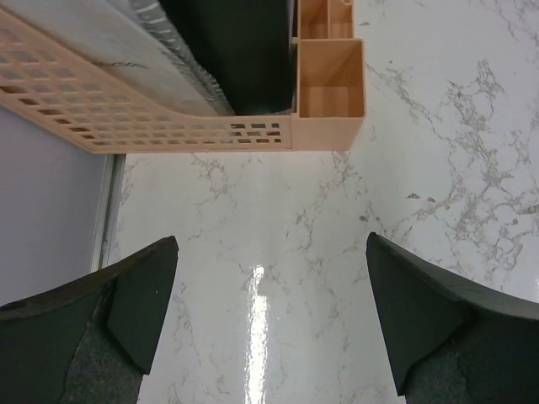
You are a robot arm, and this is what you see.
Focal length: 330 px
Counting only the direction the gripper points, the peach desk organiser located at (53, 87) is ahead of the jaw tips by 6.1 inches.
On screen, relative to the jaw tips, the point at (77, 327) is lower.
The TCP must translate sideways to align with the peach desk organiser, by 6.8 inches to the left.
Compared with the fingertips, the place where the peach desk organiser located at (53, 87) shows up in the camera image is higher.
